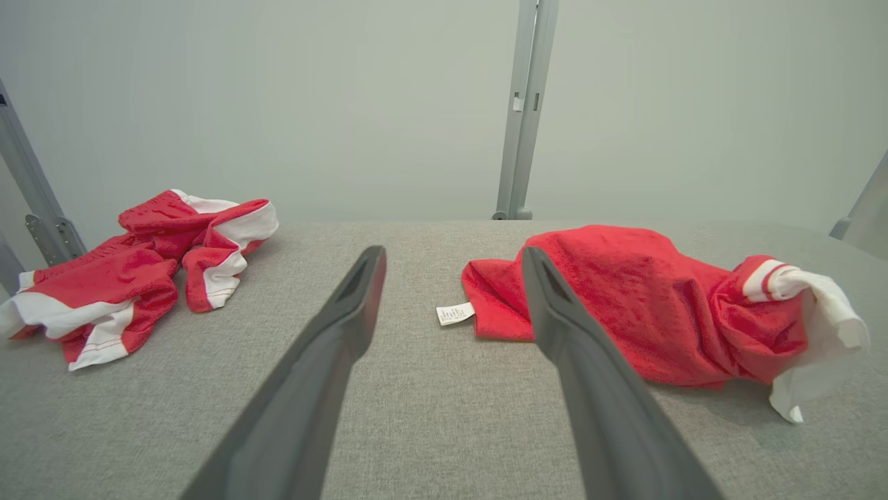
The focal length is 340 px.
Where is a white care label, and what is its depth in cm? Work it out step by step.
Position in the image: (451, 314)
Edge pixels: (438, 316), (473, 311)
Span in the image = √((473 - 438)² + (316 - 311)²) = 35 px
Physical span ≈ 3.0 cm
Depth = focal length × physical span / span in the image = 340 × 3.0 / 35 = 29.1 cm
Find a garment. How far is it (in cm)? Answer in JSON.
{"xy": [97, 299], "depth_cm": 23.8}
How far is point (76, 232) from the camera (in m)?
0.651
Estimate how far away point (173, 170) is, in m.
0.632
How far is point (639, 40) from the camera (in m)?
0.643
